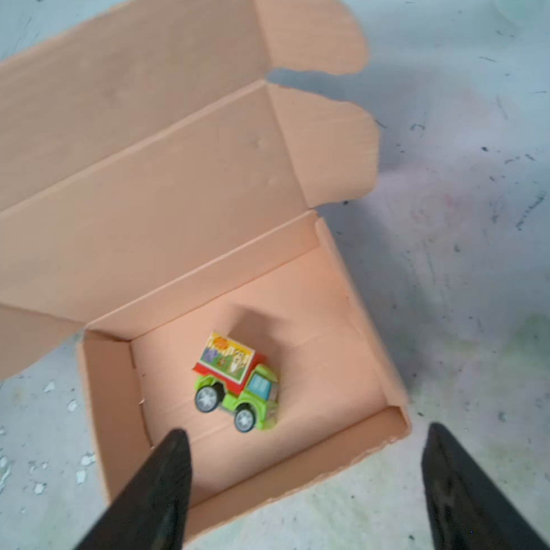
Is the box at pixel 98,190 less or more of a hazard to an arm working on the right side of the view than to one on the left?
Less.
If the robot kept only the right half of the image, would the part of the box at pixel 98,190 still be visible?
No.
